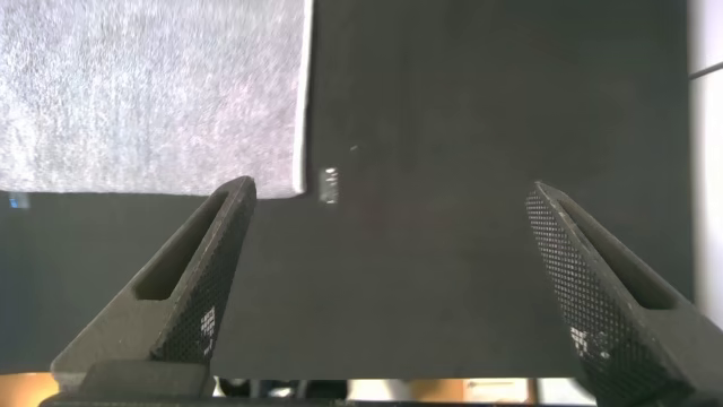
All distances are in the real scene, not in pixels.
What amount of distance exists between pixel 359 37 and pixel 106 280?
33.3cm

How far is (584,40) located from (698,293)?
215mm

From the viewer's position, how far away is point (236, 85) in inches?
12.65

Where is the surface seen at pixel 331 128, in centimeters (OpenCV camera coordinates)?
(-2.4, -6.8, 31.6)

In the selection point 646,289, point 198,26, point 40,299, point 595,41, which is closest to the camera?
point 646,289

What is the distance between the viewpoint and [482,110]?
298mm

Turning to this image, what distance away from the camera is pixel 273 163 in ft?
1.050

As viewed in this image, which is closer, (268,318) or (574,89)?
(574,89)

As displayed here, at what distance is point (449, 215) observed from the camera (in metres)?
0.306

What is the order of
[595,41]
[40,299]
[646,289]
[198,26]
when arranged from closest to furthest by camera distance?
1. [646,289]
2. [595,41]
3. [198,26]
4. [40,299]

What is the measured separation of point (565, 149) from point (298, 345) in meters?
0.282

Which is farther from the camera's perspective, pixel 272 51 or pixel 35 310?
pixel 35 310

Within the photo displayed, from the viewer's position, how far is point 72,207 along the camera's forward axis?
35.9 cm

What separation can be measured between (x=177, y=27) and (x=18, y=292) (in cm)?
31.6

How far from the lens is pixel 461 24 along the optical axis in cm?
29.7

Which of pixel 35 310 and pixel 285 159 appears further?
pixel 35 310

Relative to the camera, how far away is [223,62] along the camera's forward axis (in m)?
0.322

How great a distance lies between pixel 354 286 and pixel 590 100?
0.801ft

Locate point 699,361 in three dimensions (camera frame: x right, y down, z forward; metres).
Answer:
(0.062, 0.028, 0.066)

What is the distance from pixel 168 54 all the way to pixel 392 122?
0.211m

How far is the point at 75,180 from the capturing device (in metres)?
0.350

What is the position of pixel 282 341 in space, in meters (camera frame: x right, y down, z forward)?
(-0.070, 0.123, 0.336)

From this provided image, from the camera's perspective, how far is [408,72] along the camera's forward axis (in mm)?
304
